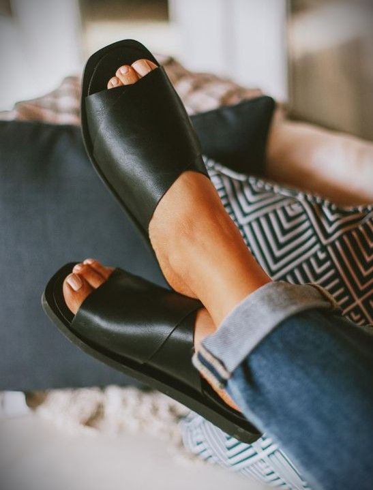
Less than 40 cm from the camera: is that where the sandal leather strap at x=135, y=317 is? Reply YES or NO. NO
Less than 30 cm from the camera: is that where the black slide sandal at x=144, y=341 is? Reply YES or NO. NO
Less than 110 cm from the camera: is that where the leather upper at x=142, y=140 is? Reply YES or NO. YES
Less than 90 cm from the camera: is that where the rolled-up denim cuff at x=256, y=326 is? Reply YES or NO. YES
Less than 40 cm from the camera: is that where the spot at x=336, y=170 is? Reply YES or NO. NO
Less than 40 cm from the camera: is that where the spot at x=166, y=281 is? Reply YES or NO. NO
